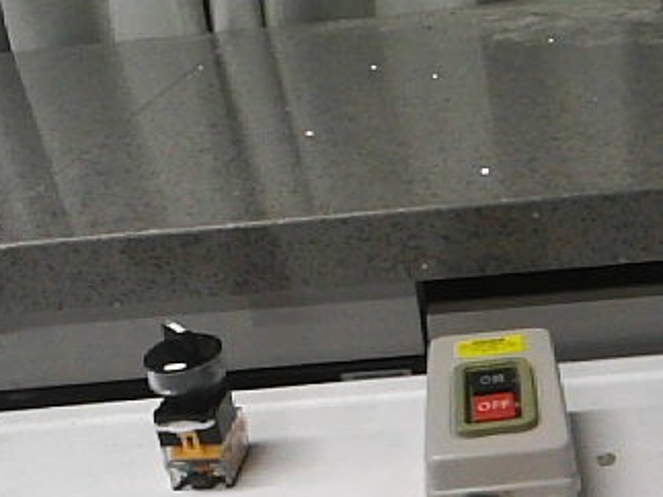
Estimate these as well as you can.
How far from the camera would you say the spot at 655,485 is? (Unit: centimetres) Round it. 41 cm
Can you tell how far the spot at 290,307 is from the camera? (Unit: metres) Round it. 0.54 m
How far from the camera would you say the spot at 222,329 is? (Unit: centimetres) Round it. 55 cm
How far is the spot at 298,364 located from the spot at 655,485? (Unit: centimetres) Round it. 21 cm
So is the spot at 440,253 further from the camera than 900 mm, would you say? no
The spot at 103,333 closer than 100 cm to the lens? yes
